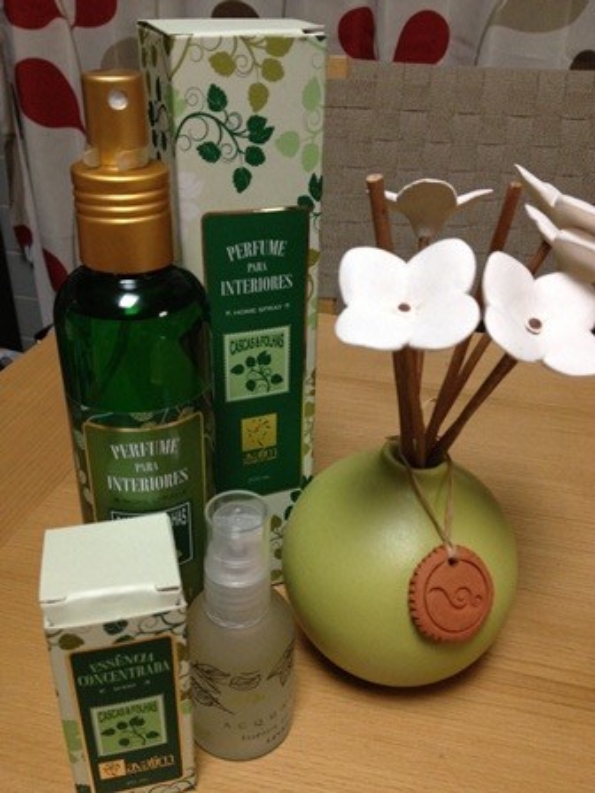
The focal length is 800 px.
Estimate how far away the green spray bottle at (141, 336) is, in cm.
25.4
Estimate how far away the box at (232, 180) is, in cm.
29.9
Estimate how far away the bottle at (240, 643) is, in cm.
25.6
